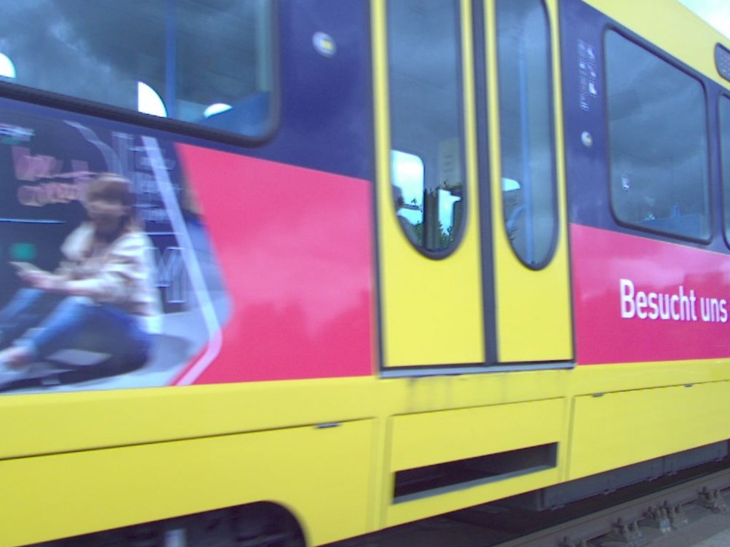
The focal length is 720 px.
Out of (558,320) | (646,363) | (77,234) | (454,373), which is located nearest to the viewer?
(77,234)

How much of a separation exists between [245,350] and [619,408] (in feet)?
8.29

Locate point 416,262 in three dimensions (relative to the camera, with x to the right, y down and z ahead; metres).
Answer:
(0.20, -0.04, 2.90)

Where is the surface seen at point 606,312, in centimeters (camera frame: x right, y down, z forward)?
(128, 20, 398)

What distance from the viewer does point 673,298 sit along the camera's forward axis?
15.1 feet

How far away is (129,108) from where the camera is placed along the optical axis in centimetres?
200

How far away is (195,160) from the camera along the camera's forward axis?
2.25 metres

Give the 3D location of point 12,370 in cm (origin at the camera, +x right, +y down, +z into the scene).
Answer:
(-89, 23, 174)

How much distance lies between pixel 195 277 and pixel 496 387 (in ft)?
5.19

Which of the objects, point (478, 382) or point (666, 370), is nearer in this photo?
point (478, 382)

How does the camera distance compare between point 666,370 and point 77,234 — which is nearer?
point 77,234

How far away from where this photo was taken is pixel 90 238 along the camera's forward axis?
1.95 metres

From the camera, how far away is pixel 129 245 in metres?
2.06

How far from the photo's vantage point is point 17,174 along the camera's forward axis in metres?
1.80

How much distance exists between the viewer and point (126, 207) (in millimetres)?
2033

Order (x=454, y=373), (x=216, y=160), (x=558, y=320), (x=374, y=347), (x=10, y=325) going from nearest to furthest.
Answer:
(x=10, y=325) < (x=216, y=160) < (x=374, y=347) < (x=454, y=373) < (x=558, y=320)

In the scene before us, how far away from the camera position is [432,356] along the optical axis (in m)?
2.93

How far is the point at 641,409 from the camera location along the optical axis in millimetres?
4240

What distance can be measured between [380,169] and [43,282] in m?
1.34

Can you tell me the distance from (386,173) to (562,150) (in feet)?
4.22

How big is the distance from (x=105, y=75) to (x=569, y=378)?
2637 millimetres

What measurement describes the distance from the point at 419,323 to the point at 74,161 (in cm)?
147

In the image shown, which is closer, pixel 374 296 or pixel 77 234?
pixel 77 234
